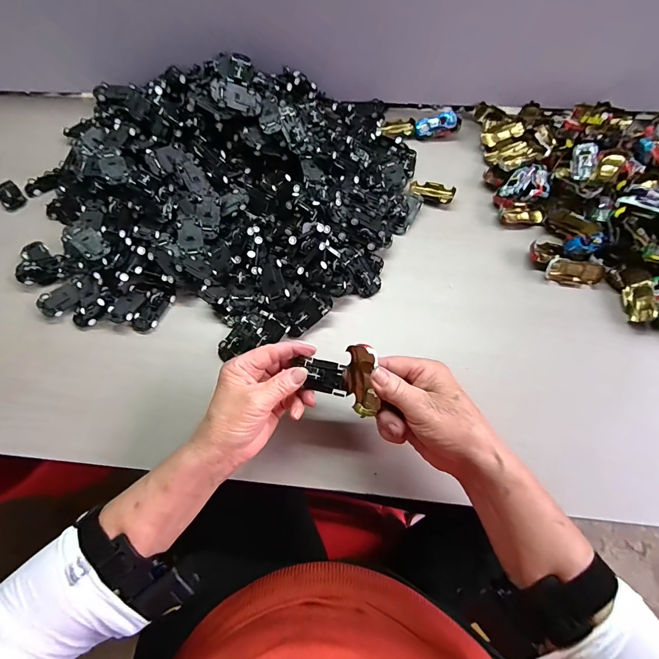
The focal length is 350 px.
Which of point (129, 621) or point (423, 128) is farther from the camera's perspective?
point (423, 128)

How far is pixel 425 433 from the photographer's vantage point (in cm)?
27.5

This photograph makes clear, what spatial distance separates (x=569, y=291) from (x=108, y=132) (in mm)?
647

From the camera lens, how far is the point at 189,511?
0.308m

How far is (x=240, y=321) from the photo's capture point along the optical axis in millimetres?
421

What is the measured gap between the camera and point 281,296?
0.415m

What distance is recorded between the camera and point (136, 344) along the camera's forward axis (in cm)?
42.9

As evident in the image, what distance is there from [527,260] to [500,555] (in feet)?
1.118

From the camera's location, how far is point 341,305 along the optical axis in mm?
445

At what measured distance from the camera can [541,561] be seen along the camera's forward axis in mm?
245

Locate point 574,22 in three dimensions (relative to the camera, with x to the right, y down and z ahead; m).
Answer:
(0.432, -0.542, 0.621)

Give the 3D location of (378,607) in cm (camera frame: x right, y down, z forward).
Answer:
(4.7, 26.8, 34.0)

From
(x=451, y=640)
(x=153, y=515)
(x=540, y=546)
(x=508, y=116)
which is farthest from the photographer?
(x=508, y=116)

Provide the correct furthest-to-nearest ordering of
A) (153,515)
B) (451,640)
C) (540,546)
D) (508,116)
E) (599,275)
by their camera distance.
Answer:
(508,116) > (599,275) > (451,640) > (153,515) > (540,546)

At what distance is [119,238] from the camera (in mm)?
443

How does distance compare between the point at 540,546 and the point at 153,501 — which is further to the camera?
the point at 153,501

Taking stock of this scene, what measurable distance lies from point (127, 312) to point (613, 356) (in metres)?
0.601

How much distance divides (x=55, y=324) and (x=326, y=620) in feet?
1.470

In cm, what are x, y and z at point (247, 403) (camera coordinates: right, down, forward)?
(-7.0, 6.4, 30.2)

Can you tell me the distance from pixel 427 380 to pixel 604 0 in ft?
2.551

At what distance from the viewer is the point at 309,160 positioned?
499mm

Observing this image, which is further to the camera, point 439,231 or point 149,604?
point 439,231

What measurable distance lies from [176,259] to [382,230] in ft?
0.849
